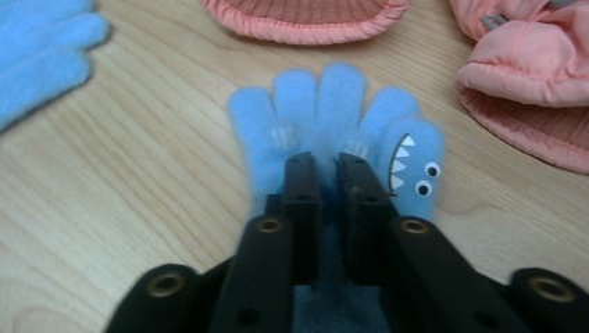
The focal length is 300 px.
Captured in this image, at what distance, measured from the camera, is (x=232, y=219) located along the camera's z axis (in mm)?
112

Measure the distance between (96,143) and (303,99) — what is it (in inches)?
3.56

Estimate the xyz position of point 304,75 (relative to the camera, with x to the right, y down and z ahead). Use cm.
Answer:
(0.4, -3.6, 12.1)

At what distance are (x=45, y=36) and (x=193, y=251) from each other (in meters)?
0.133

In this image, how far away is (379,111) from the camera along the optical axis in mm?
107

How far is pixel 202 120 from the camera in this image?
133mm

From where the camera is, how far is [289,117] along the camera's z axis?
109 millimetres

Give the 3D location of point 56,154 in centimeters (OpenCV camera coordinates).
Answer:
(-10.0, -0.5, 12.6)

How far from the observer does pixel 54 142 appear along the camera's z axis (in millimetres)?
129

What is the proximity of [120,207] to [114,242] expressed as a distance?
0.013m

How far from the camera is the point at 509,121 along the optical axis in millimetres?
121

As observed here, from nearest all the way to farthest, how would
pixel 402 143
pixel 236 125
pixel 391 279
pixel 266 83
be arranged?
1. pixel 391 279
2. pixel 402 143
3. pixel 236 125
4. pixel 266 83

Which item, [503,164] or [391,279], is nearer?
[391,279]

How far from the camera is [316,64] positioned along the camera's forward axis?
0.146m

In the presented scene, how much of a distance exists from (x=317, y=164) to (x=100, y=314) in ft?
0.283

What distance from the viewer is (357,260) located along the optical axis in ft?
0.244

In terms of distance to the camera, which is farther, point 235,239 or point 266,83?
point 266,83

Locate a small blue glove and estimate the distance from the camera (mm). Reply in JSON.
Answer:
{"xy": [327, 111], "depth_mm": 109}
